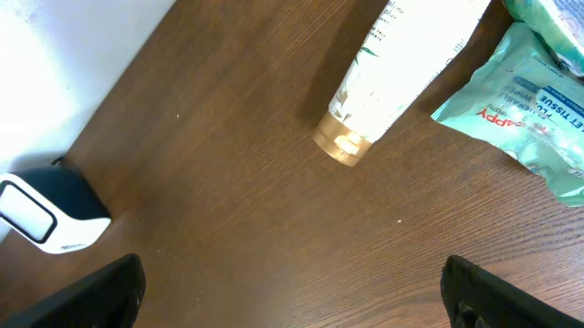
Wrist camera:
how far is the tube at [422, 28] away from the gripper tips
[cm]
19.6 centimetres in a straight line.
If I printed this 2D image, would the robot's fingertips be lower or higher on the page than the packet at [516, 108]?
The robot's fingertips are lower in the 2D image.
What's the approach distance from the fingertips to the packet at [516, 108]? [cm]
Still 12.0 centimetres.
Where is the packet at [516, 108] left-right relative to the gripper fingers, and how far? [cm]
Close to 14.9 centimetres to the right.
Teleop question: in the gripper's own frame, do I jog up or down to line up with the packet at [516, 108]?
Shift up.
